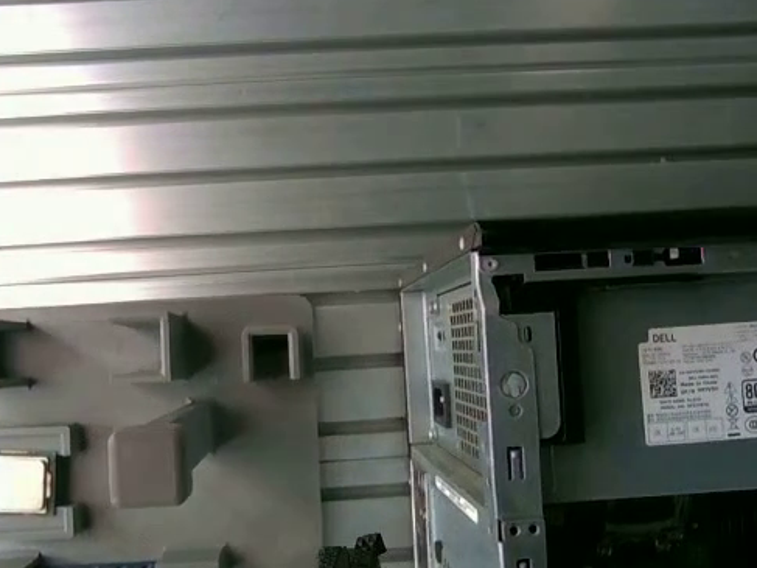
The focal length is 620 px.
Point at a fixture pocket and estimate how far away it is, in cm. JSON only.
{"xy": [22, 434], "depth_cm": 35.8}
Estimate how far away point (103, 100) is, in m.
0.383
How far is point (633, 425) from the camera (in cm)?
22.3
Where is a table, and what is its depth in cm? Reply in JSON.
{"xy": [280, 106], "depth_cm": 38.5}
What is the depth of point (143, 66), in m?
0.384
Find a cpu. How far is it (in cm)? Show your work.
Position in the image: (22, 484)
Edges: (23, 453), (23, 514)
Size in the image = 514 − 453 = 61 px
Real size ≈ 3.5 cm
Depth = focal length × real size ÷ size in the image = 620 × 3.5 ÷ 61 = 35.6 cm
